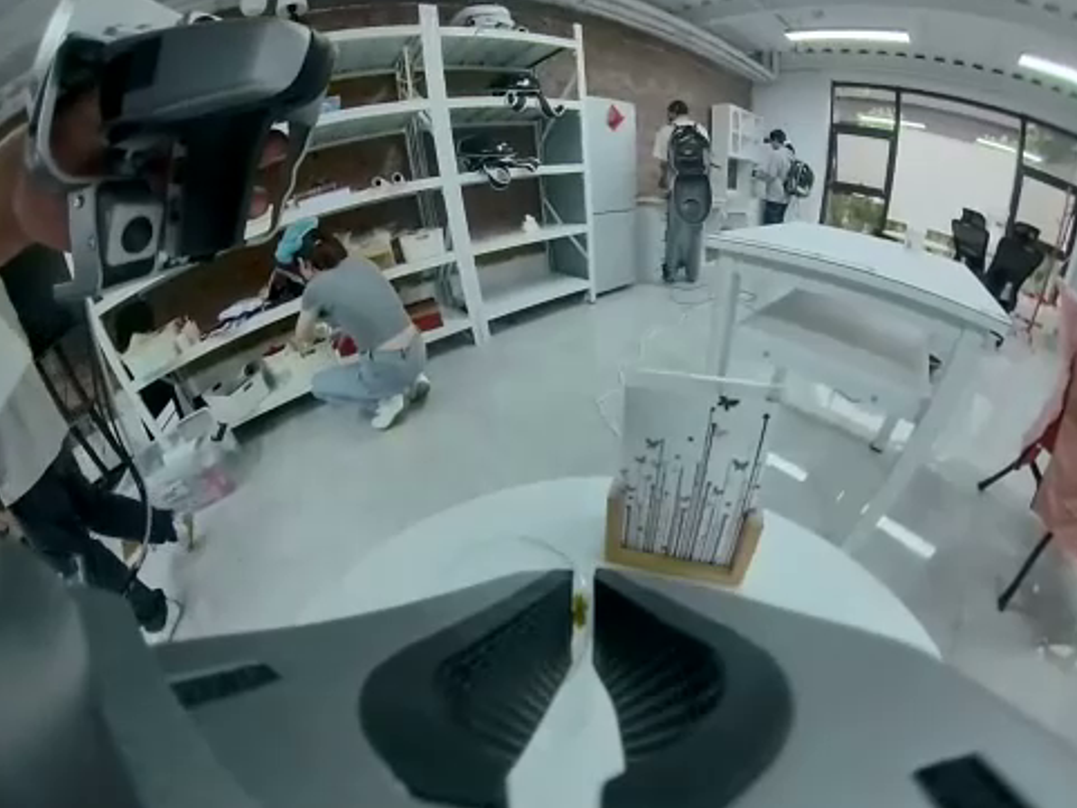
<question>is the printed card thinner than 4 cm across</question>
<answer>no</answer>
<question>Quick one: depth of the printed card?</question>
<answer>20 cm</answer>
